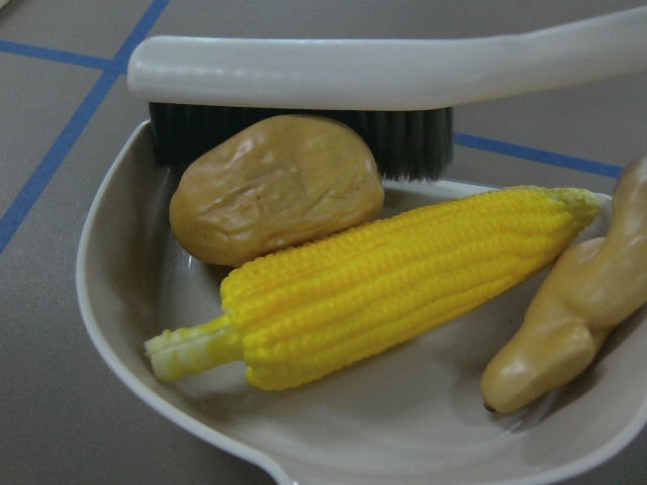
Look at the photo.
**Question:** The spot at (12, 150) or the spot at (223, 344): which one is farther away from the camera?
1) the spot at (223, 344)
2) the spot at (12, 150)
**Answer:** 2) the spot at (12, 150)

